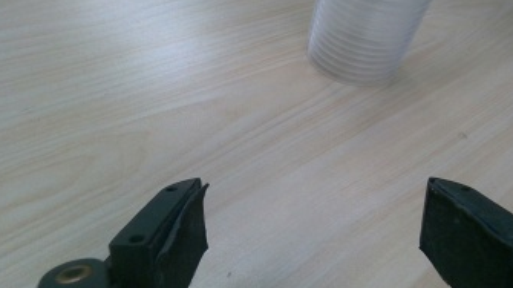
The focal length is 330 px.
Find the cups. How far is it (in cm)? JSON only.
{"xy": [366, 32], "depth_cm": 20.6}
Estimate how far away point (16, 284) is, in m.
0.135
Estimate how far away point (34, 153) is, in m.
0.168
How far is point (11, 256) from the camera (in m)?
0.140
